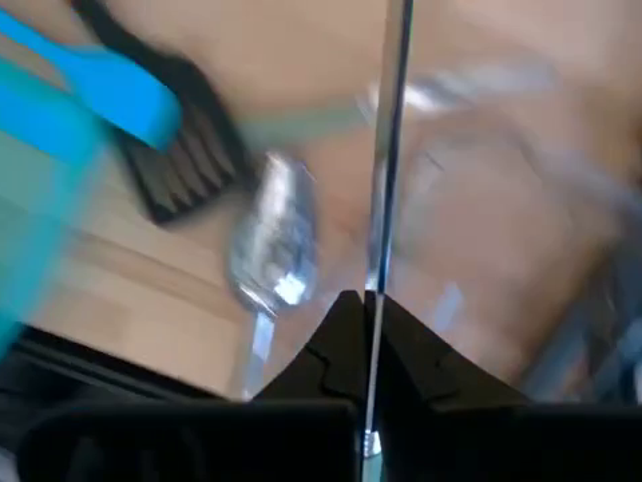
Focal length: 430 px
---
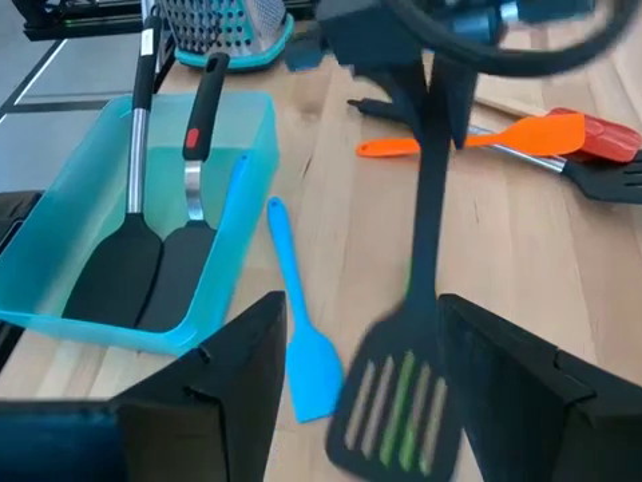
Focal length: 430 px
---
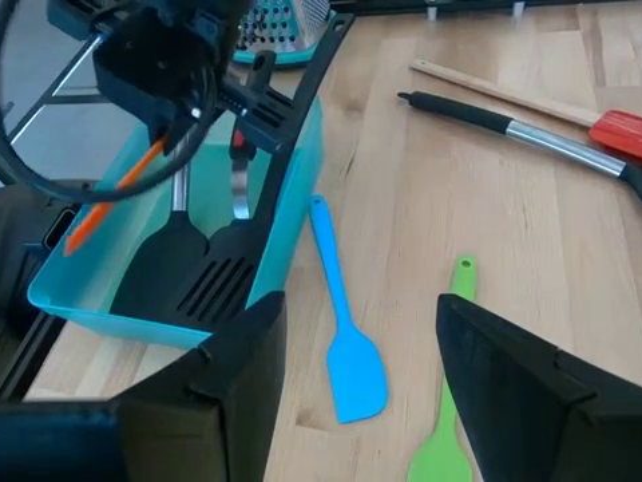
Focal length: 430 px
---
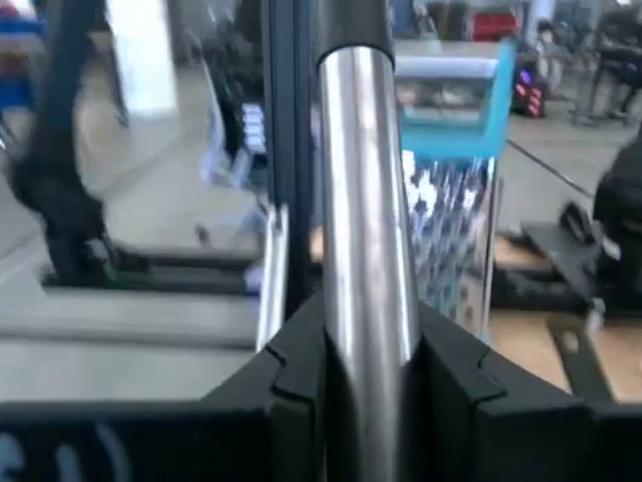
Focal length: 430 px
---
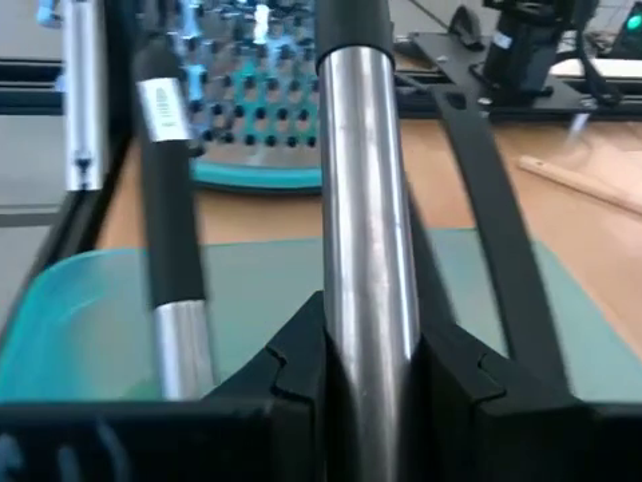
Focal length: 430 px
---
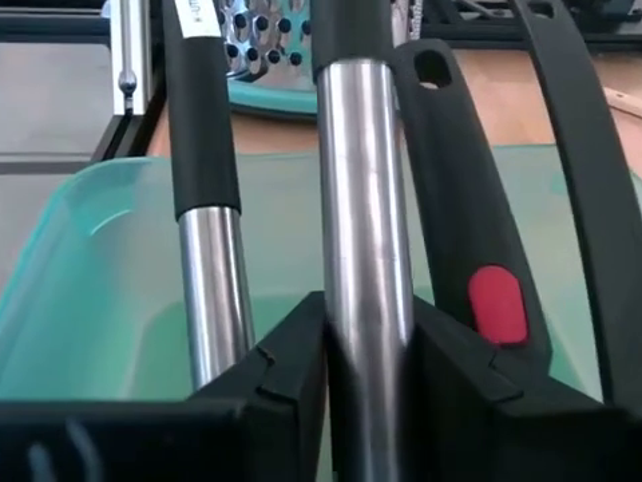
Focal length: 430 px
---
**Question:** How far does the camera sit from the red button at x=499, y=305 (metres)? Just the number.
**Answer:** 0.104

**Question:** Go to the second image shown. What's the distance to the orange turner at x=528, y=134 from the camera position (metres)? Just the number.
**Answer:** 0.391

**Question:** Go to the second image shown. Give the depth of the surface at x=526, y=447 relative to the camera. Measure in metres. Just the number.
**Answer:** 0.068

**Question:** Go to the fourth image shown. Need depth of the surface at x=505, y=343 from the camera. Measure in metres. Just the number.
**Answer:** 0.417

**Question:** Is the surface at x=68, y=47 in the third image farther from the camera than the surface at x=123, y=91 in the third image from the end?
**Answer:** No.

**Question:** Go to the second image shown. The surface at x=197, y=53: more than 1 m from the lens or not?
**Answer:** No.

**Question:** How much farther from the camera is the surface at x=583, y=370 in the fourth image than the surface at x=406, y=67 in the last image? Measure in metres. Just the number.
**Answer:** 0.239

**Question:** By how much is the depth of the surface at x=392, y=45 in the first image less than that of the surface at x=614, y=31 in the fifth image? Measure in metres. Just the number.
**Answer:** 2.946

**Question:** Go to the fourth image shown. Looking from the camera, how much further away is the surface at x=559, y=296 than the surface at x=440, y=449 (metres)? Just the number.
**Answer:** 0.381

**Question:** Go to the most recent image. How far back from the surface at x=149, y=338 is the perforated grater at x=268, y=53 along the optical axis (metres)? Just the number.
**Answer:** 0.092

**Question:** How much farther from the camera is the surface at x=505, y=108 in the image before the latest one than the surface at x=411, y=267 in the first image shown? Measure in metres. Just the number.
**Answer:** 0.080

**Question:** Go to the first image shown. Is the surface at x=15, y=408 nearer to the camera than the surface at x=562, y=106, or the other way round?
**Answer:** surface at x=562, y=106

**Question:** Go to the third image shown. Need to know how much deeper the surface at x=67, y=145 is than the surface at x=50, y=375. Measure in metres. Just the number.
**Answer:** 1.622

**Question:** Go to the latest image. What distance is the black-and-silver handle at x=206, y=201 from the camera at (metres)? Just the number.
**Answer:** 0.117

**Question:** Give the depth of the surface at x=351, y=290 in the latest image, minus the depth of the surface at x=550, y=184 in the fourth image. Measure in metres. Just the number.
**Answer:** -3.255

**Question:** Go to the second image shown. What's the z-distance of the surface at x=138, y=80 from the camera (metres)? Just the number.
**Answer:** 0.443

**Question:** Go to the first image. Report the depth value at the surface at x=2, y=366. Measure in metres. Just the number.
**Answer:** 0.346

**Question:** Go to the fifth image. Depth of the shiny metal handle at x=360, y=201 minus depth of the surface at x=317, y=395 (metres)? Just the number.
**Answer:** 0.025

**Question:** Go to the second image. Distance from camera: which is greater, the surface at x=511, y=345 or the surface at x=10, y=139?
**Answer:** surface at x=10, y=139

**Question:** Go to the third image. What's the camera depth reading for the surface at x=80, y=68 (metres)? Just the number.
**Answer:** 2.395

